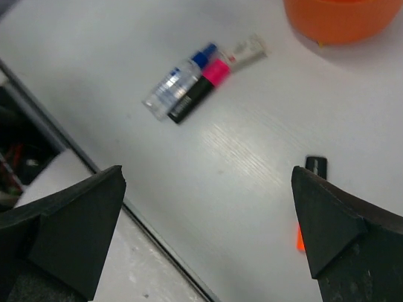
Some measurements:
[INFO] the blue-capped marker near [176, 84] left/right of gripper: left
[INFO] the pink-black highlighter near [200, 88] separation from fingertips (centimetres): 25.9
